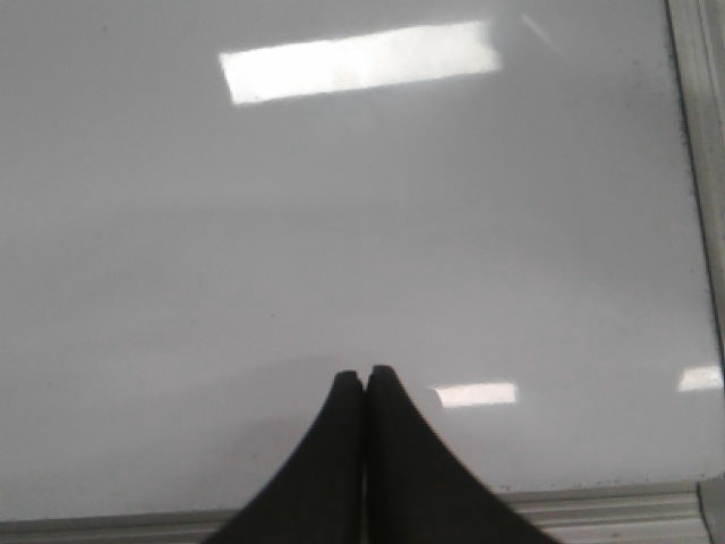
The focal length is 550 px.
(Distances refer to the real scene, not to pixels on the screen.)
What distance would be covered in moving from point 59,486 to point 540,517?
16.1 cm

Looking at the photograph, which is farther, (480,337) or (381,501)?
(480,337)

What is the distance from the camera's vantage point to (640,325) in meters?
0.18

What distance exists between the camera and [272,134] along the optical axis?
0.621 ft

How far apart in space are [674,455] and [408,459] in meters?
0.14

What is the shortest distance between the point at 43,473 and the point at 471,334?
151 mm

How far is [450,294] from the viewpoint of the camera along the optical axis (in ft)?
0.60

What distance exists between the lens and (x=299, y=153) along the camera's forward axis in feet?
0.62

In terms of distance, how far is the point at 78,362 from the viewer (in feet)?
0.62

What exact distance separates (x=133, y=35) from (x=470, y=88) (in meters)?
0.12

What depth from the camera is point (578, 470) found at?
0.18 m

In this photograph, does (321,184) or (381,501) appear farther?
(321,184)

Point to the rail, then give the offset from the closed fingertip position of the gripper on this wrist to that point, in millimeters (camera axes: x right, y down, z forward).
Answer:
[698,137], offset (110, -73, 70)

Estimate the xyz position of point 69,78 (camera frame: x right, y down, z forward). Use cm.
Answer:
(-10.1, -6.2, 19.0)

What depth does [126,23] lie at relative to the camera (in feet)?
0.63

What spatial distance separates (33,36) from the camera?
18.8 centimetres

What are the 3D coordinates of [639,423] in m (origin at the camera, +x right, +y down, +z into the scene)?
(0.089, 0.054, 0.184)
